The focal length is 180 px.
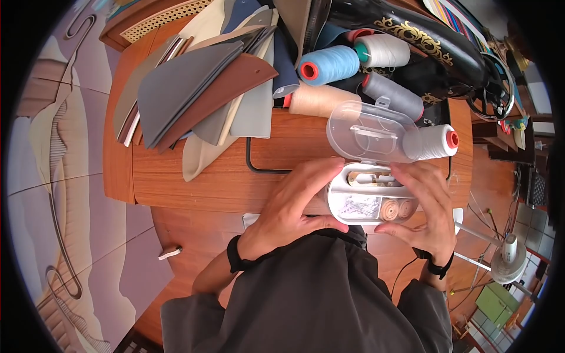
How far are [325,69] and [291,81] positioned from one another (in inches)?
1.72

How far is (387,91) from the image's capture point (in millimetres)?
217

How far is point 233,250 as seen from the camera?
26.4 cm

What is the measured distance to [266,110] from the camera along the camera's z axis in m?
0.20

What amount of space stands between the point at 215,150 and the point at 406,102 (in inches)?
11.77

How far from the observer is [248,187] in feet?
0.90

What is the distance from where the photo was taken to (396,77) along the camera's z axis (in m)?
0.24

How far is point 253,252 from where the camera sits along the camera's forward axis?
0.25 m

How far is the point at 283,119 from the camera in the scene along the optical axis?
26.7 centimetres

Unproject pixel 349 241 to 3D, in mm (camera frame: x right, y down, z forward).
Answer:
(175, 151, 447)

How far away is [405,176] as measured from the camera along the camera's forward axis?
0.17 meters

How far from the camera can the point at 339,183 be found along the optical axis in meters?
0.20

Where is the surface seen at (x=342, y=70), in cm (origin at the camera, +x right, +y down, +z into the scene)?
(7.7, -15.2, 19.6)

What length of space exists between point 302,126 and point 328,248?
263 mm

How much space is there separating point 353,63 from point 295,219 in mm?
231

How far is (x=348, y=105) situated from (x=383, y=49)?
12.8 cm

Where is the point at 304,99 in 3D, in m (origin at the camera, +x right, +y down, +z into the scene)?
(0.026, -0.110, 0.213)

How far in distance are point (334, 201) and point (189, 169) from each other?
22.2cm
